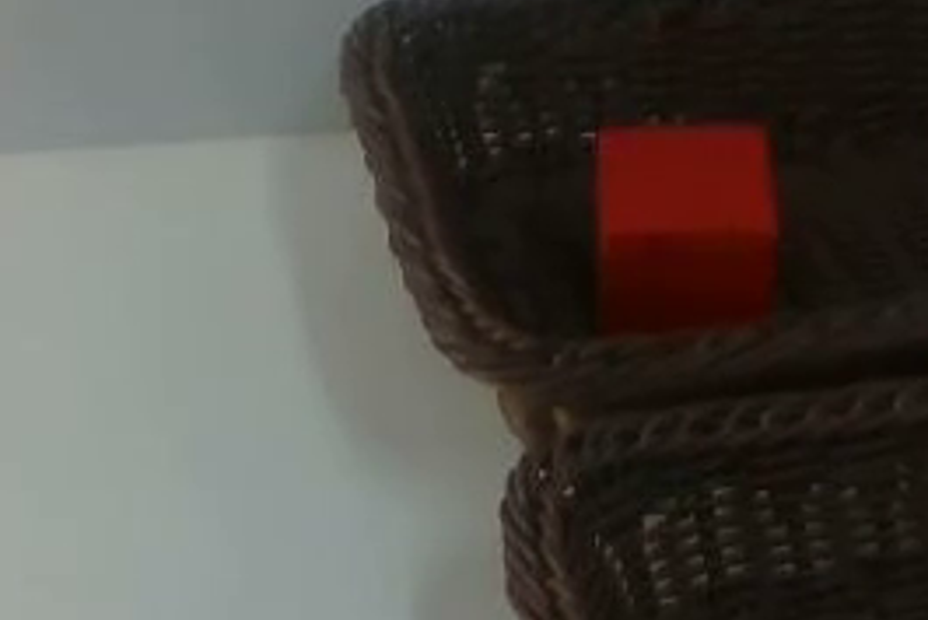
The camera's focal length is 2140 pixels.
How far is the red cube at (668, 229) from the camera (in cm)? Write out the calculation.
Actual size ≈ 5.0 cm
Opposite edges: (598, 232), (776, 226)
Size in pixels = √((776 - 598)² + (232 - 226)²) = 178 px
Depth = focal length · actual size / size in pixels = 2140 · 5.0 / 178 = 60.1 cm
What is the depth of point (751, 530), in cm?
56.1
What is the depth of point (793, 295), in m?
0.66
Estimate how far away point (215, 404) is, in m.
0.65
